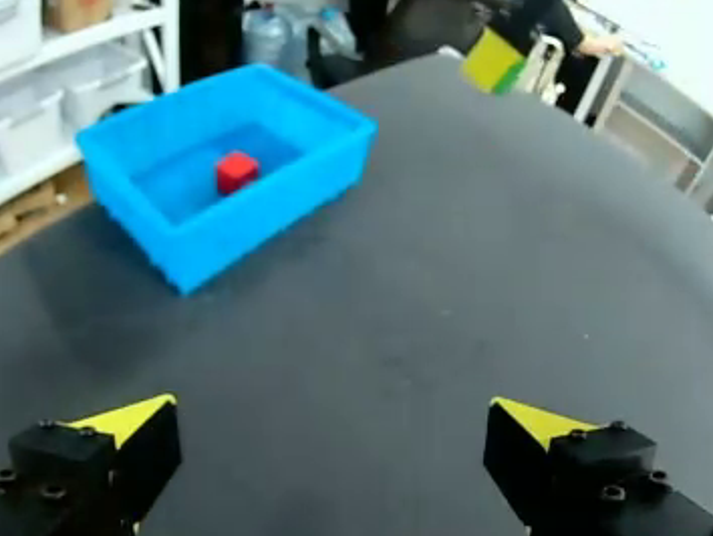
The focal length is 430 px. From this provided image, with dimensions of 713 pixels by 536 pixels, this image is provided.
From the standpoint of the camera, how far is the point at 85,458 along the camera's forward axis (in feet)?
0.20

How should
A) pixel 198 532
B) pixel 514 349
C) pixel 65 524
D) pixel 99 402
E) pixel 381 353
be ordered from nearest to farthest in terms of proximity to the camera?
pixel 65 524 < pixel 198 532 < pixel 99 402 < pixel 381 353 < pixel 514 349

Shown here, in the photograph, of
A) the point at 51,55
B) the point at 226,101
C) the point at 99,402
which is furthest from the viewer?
the point at 51,55

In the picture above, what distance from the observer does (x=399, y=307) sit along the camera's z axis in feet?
1.12

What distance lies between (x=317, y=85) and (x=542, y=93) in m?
1.09

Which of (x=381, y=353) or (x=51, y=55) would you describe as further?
(x=51, y=55)

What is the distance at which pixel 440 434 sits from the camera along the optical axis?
274 mm

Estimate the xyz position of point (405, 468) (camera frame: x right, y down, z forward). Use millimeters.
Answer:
(33, 130, 253)

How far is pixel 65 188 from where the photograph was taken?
128.2 centimetres

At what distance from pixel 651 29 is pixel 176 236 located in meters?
3.11

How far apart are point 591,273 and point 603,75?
212.5 centimetres

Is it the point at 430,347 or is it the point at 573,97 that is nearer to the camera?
the point at 430,347

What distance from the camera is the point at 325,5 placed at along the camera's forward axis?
69.98 inches

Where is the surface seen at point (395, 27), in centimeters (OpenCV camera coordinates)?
(11.3, -63.9, 100.3)

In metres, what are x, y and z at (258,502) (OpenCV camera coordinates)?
(-0.055, 0.139, 0.218)

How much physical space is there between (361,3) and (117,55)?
1.62 m

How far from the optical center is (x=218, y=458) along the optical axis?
23.0 centimetres

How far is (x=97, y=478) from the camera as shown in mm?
61

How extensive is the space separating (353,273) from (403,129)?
0.26 metres

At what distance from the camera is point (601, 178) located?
1.901 feet

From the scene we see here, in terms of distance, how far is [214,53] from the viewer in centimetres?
158.9

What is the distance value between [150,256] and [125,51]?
4.676 feet

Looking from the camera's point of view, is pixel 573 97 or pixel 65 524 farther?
pixel 573 97
